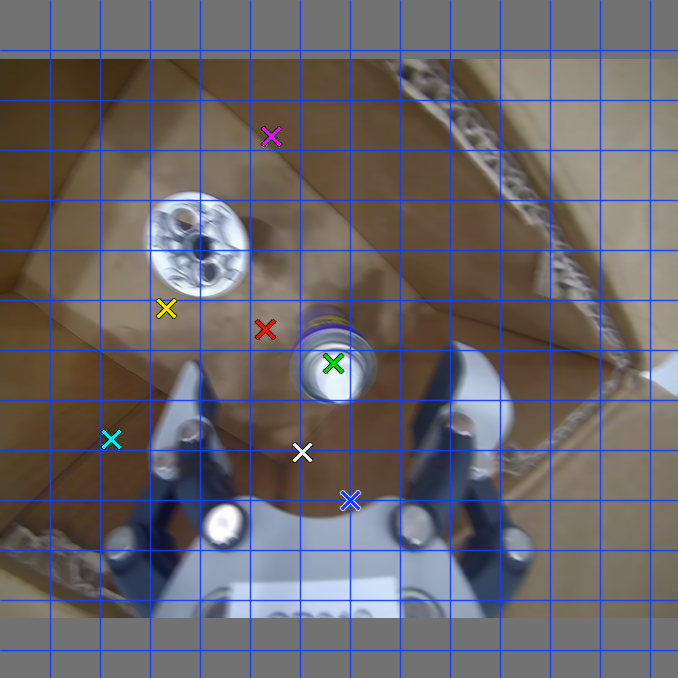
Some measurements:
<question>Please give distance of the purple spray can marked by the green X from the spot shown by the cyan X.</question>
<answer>16.8 centimeters</answer>
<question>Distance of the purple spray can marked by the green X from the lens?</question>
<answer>12.1 centimeters</answer>
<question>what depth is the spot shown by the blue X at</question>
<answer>16.9 centimeters</answer>
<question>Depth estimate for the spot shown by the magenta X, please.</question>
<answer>16.0 centimeters</answer>
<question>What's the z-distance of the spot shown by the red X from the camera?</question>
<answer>22.4 centimeters</answer>
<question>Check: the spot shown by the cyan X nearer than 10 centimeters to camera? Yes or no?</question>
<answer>No</answer>
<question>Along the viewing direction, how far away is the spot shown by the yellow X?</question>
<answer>21.0 centimeters</answer>
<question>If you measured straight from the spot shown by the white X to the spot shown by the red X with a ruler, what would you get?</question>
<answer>12.5 centimeters</answer>
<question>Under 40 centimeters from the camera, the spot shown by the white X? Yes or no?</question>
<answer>Yes</answer>
